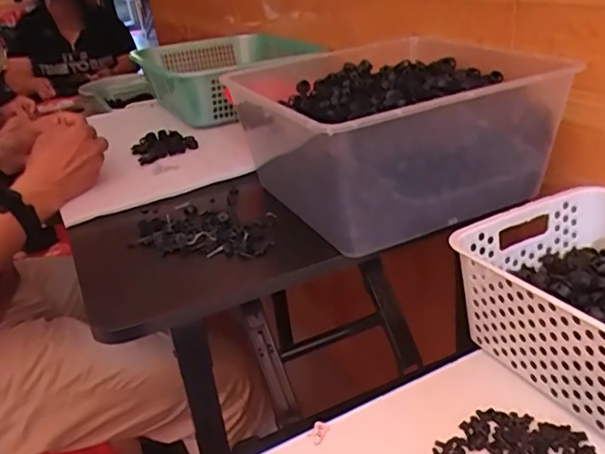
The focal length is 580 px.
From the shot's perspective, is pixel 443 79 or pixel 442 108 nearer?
pixel 442 108

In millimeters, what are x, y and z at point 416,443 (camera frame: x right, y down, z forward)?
(93, 178, 479)

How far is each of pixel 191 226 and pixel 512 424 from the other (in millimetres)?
377

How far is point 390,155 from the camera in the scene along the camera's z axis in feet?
1.672

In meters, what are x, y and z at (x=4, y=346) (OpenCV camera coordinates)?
(-0.383, 0.154, 0.750)

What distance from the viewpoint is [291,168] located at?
0.735 m

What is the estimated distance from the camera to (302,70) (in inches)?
31.14

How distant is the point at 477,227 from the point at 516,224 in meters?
0.051

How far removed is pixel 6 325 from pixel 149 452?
1.943 ft

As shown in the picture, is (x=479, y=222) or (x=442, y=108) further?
(x=479, y=222)

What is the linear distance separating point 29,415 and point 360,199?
53.0 centimetres

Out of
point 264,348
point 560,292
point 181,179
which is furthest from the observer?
point 181,179

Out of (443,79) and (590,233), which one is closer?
(590,233)

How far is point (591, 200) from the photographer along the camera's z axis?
0.616m

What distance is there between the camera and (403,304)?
2.792 ft

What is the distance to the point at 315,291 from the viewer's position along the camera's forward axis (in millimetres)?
1439

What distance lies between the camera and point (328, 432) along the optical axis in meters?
0.512

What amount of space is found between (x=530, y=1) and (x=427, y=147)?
10.12 inches

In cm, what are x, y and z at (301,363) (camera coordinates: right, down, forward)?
(-0.2, 16.4, 69.7)

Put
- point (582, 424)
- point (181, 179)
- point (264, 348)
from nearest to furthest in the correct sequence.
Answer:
point (582, 424)
point (264, 348)
point (181, 179)

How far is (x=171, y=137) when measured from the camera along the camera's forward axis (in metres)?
0.934

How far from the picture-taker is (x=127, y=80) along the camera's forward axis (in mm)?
2066

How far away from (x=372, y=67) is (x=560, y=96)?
0.268 metres
